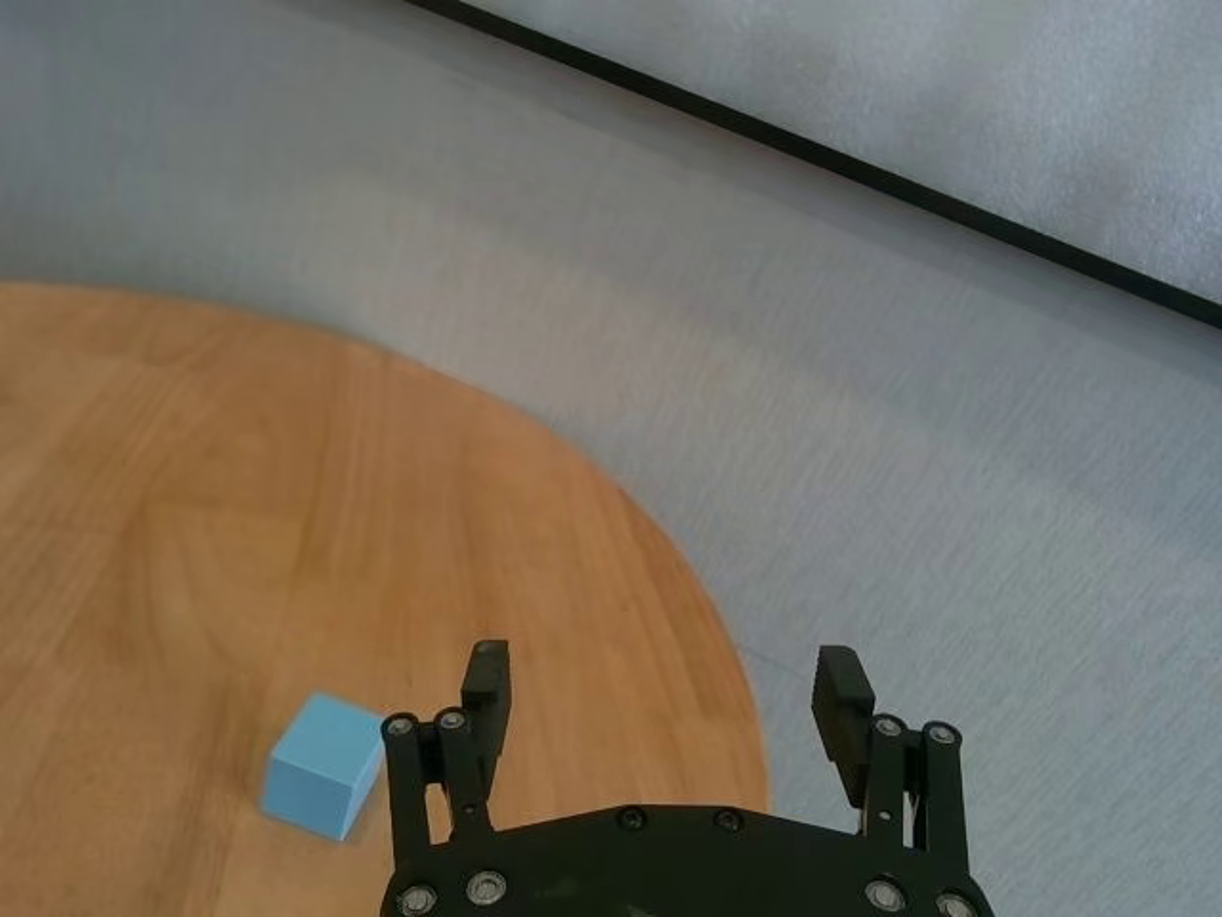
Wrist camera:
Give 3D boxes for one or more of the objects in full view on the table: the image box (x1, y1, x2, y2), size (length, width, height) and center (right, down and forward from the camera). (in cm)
blue cube: [262, 693, 384, 841]; [3.3, 2.8, 3.1]; [-9.7, 10.8, 25.7] cm

